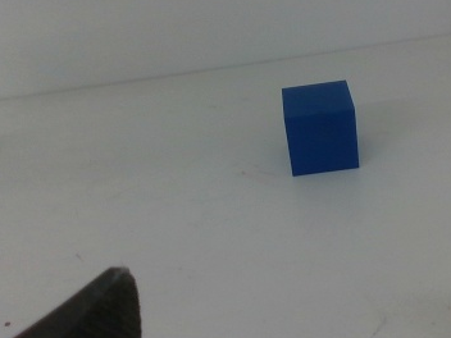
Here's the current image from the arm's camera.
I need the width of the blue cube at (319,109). 5.0 centimetres
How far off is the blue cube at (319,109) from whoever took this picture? 41.3 centimetres
